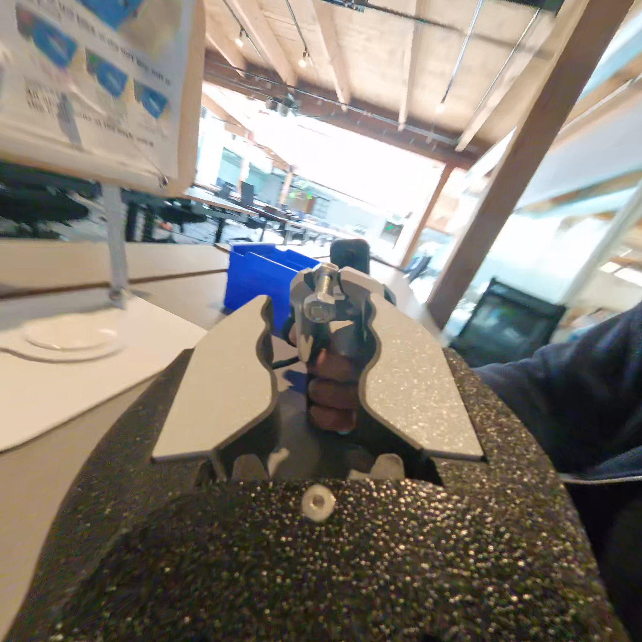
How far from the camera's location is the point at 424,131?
482.5 cm

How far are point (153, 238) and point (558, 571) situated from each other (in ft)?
9.094

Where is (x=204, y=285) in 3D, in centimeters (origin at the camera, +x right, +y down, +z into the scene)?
(-21.9, -6.8, 50.8)

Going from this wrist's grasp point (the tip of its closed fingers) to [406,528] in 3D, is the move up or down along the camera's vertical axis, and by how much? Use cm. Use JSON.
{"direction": "down", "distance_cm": 4.7}

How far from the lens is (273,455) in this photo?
0.218 meters

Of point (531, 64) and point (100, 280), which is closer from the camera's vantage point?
point (100, 280)

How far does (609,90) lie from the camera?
3054 millimetres

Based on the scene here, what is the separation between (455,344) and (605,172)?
3.136 m

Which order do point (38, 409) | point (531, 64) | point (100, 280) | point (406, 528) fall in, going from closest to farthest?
point (406, 528) → point (38, 409) → point (100, 280) → point (531, 64)

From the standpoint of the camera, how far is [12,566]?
117 millimetres

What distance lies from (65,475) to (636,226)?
417.0 centimetres

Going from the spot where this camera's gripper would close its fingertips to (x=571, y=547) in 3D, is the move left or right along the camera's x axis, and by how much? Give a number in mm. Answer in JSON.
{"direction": "right", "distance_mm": 44}

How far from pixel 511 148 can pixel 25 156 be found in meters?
2.014

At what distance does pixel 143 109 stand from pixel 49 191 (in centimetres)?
215.2

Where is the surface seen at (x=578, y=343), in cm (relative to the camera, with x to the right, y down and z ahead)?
(31.6, 2.8, 33.1)

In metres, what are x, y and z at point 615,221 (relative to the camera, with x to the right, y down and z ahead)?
(2.623, -0.885, 2.397)

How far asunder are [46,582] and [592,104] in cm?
547.9

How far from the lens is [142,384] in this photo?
0.772ft

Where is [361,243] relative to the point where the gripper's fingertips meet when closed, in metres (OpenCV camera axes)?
(0.045, -0.073, 0.151)

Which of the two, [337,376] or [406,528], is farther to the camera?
[337,376]

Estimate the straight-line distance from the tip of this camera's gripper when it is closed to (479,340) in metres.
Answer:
1.727

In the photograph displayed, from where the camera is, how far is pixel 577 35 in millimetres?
1325

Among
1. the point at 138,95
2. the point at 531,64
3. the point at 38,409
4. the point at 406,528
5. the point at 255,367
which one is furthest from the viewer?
the point at 531,64

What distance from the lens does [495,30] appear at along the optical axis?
2926 mm

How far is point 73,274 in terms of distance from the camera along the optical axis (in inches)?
14.32

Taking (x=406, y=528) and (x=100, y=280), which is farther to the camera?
(x=100, y=280)

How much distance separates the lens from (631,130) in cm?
267.3
